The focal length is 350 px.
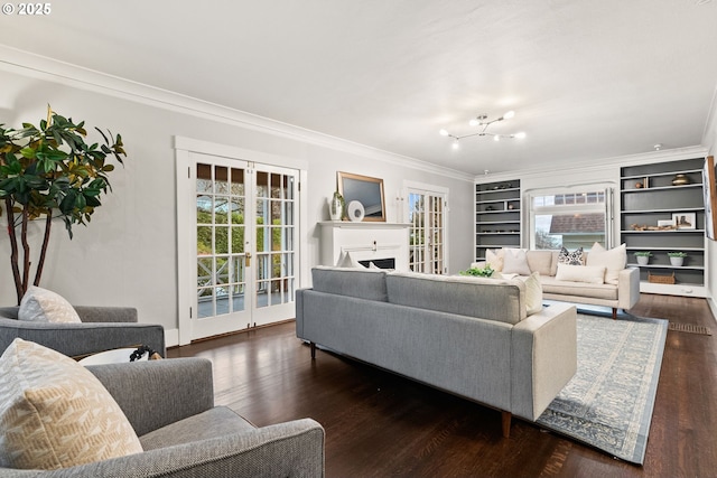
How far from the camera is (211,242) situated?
12.9 ft

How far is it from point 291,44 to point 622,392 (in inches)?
134

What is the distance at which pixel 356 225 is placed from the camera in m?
5.25

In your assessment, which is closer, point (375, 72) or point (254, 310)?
point (375, 72)

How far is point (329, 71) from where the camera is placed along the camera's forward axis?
3.03 meters

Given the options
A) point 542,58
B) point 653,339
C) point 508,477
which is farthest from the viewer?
point 653,339

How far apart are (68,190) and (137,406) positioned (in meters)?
2.04

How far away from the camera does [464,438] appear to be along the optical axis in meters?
1.94

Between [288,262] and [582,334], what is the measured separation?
11.6 ft

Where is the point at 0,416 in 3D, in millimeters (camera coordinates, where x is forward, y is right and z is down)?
(683, -689, 343)

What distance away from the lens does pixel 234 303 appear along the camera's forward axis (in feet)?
13.6

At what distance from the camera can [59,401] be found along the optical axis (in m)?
0.73

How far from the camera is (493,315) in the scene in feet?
6.75

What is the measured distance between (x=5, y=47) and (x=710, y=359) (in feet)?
20.3

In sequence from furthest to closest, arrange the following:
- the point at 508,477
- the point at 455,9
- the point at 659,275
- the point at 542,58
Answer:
the point at 659,275 → the point at 542,58 → the point at 455,9 → the point at 508,477

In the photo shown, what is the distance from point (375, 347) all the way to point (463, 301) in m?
0.79

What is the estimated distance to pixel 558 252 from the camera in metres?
5.67

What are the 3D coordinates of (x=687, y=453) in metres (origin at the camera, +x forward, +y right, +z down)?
(1.77, 1.64, 1.07)

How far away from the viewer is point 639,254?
6340mm

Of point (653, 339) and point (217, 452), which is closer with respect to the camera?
point (217, 452)

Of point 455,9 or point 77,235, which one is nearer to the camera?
point 455,9

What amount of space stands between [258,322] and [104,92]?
2.82 m

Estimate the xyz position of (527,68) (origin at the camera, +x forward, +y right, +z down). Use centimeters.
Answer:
(298, 142, -143)
